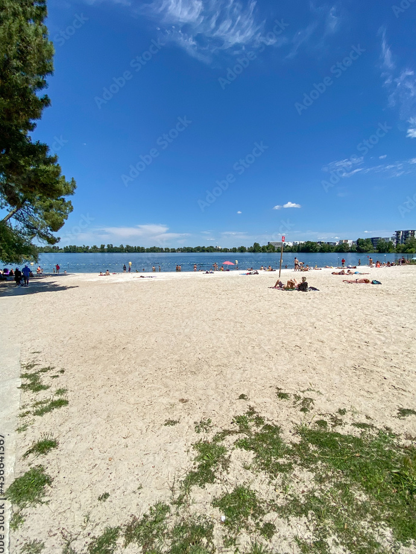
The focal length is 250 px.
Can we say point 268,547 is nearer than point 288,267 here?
Yes

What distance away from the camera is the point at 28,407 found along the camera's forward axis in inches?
174

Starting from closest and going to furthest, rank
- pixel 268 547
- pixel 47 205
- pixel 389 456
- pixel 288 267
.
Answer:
pixel 268 547 < pixel 389 456 < pixel 47 205 < pixel 288 267

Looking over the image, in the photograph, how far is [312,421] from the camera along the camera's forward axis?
12.9 ft

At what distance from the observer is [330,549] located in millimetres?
2215

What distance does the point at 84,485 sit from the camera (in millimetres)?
2958

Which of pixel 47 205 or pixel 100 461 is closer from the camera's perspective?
pixel 100 461

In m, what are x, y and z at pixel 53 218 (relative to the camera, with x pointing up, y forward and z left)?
(5.27, 22.50, 13.83)

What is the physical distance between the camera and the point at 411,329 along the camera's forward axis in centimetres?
782

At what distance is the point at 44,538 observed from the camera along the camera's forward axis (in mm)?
2408

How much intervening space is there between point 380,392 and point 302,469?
105 inches

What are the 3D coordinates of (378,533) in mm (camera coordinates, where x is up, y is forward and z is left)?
(-2430, 2325, -1620)

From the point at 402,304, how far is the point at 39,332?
15.0 metres

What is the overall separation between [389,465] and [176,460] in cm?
269

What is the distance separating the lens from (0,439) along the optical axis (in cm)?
368

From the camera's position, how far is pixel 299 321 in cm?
905

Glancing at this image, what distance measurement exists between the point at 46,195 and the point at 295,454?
19.3 m

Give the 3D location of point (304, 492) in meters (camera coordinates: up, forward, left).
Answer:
(-2.42, 2.76, -1.08)

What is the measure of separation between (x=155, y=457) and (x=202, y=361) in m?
2.94

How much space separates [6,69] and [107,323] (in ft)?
47.6

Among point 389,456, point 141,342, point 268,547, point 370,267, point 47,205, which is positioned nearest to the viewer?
point 268,547

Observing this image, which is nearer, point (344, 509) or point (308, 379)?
point (344, 509)

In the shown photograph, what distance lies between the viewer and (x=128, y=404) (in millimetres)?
4538
